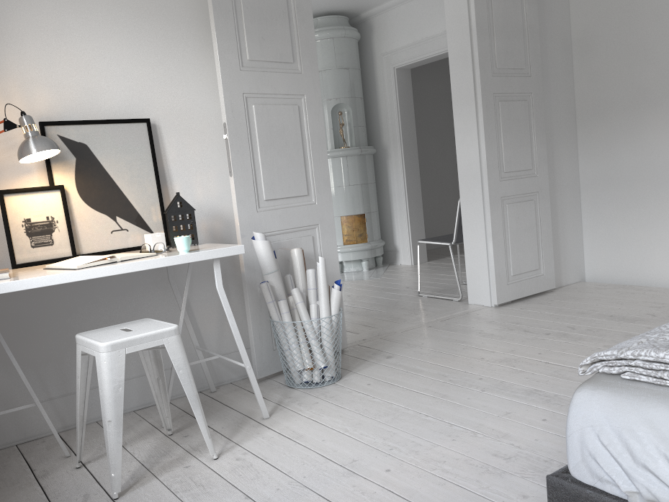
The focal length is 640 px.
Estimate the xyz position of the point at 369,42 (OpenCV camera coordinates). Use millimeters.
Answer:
(384, -2308, 7113)

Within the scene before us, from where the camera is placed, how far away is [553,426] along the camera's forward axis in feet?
7.87

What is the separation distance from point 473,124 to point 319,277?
1867 millimetres

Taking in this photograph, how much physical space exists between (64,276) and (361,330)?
2.35m

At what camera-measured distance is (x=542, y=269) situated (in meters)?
4.77

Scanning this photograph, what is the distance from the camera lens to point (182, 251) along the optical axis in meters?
2.60

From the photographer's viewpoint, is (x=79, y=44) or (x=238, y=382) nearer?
(x=79, y=44)

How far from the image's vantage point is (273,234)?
11.1 feet

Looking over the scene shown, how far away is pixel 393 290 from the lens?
563 centimetres

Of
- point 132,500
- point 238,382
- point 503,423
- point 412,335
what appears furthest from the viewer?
point 412,335

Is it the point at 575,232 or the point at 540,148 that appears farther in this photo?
the point at 575,232

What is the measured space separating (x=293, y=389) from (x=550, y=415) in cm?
125

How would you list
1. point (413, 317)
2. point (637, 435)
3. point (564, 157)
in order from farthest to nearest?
point (564, 157) → point (413, 317) → point (637, 435)

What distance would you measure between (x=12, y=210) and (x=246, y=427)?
53.1 inches

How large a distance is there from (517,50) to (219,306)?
2.82 meters

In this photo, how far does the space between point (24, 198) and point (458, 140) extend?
2942mm

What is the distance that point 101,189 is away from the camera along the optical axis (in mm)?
2935

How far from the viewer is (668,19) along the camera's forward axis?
14.3 ft

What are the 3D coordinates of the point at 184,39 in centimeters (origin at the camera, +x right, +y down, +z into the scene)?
(-75, -106, 321)

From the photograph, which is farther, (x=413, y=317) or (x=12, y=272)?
(x=413, y=317)

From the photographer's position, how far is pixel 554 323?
3928 millimetres

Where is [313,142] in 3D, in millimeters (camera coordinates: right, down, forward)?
(-117, -607, 3578)

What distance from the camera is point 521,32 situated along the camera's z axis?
4.55m
